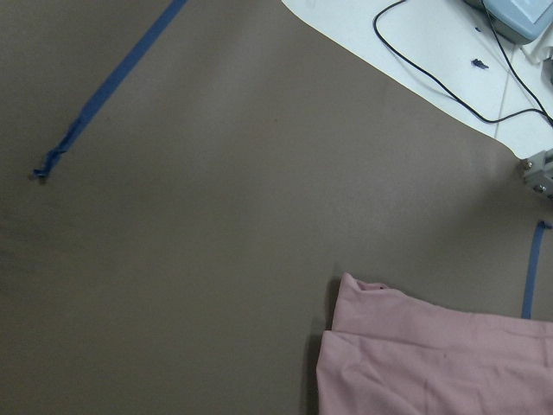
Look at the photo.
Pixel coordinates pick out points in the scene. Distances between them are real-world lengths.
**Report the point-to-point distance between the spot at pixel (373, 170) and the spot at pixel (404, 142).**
~2.0 inches

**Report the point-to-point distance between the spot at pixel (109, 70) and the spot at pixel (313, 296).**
~9.1 inches

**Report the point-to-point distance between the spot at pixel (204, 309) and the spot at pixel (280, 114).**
~6.8 inches

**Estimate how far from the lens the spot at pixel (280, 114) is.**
~13.6 inches

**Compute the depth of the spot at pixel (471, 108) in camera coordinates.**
~23.0 inches

